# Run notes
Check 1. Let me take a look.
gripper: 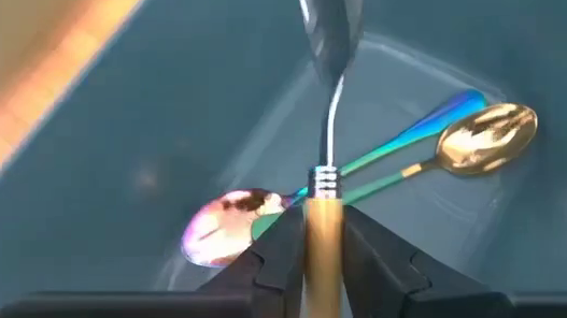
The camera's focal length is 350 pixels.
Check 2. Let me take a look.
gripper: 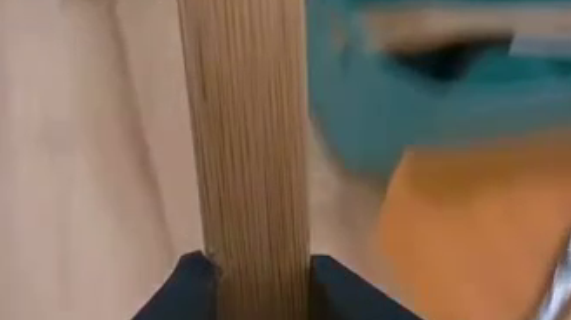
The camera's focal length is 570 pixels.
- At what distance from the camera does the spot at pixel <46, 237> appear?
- About 0.354 m.
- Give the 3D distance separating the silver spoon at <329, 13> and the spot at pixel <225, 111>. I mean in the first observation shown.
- About 0.109 m.
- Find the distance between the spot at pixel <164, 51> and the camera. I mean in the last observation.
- About 0.470 m.
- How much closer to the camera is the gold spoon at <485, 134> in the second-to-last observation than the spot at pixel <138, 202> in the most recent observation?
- 0.196 m.
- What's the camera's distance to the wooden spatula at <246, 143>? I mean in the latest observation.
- About 0.095 m.
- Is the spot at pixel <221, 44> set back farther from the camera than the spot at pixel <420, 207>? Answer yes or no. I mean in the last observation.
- No.
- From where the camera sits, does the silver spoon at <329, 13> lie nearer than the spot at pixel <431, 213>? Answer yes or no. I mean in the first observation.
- Yes.
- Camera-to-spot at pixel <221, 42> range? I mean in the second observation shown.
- About 0.090 m.
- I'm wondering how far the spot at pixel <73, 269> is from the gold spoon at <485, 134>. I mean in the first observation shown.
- About 0.218 m.
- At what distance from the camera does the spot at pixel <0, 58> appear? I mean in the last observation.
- About 0.428 m.
